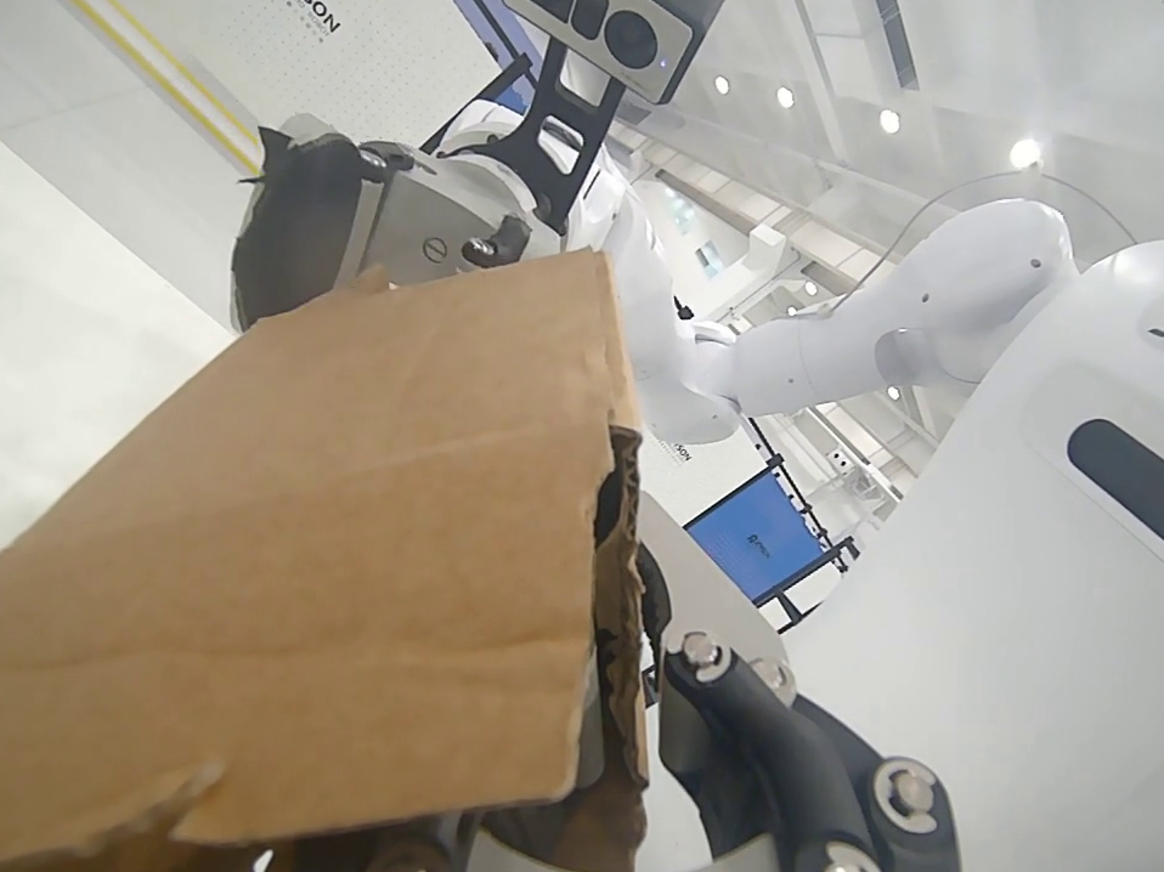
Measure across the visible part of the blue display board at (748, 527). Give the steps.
Real span ≈ 71.6 cm
Edges: (727, 496), (785, 581)
Span in the image = √((785 − 727)² + (581 − 496)²) = 103 px
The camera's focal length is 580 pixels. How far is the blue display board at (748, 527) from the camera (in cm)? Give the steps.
Depth = focal length × real span / span in the image = 580 × 71.6 / 103 = 403.2 cm
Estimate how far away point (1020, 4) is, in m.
3.529
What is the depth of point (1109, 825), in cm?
23.1
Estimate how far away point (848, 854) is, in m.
0.063
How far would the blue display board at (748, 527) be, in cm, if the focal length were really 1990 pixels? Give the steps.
Depth = focal length × real span / span in the image = 1990 × 71.6 / 103 = 1383.3 cm
